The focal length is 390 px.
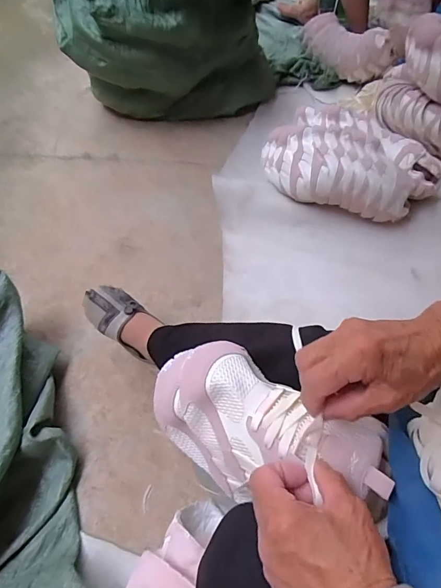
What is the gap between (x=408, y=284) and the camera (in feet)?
2.779

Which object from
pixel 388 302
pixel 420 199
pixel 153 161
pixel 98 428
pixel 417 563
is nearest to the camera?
pixel 417 563

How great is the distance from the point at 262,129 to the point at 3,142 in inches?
35.27

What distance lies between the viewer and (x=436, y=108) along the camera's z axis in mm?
1015

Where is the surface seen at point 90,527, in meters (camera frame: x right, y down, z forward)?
(-0.201, 0.367, 0.657)

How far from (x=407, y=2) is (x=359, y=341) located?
140.8cm

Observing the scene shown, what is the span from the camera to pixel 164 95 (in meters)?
1.311

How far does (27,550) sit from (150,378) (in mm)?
311

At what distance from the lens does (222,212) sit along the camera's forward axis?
1033 millimetres

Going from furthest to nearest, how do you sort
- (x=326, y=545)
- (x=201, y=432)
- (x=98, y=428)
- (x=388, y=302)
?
(x=388, y=302), (x=98, y=428), (x=201, y=432), (x=326, y=545)

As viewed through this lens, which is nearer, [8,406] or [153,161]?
[8,406]

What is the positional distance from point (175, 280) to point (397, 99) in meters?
0.846

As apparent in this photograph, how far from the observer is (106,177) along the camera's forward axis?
1.204 m

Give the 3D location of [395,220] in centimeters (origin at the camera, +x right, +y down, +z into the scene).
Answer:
(42.4, -17.7, 90.4)

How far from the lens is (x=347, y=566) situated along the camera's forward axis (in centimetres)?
23.0

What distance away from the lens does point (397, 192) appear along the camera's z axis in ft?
2.838

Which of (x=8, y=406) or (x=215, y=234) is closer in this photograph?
(x=8, y=406)

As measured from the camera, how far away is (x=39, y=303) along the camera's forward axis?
3.065ft

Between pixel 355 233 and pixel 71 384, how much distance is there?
709 millimetres

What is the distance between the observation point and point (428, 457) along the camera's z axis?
32.0cm

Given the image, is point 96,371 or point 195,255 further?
point 195,255

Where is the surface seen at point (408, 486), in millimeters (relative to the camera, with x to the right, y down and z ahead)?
(158, 160, 321)

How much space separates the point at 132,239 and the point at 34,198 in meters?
0.386
